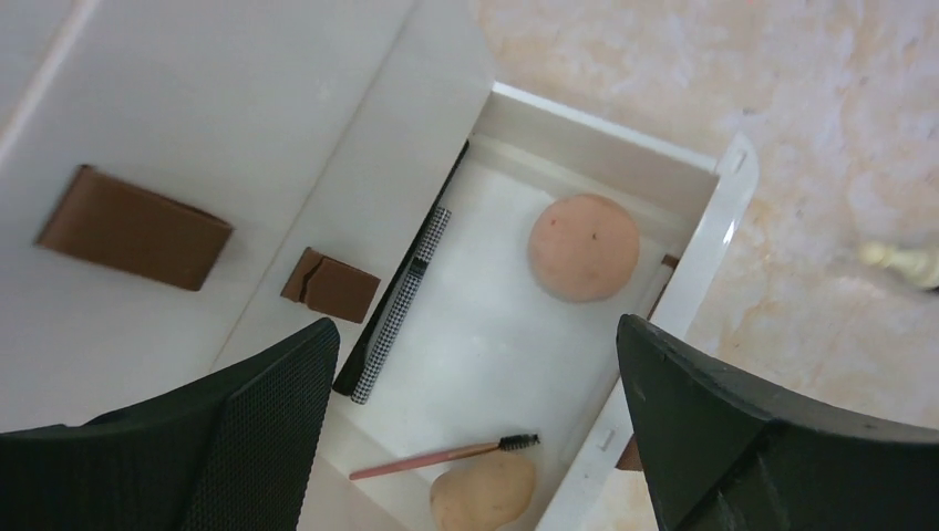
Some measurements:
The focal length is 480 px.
Question: In an image editor, if I drag the checkered pencil at pixel (403, 299) horizontally until it overlaps the gripper, which direction, right or left, do I drag?
Answer: right

Question: Does a band rising from the image's bottom edge touch the checkered pencil at pixel (403, 299) before it touches the pink brush at pixel (444, 456)?
Answer: no

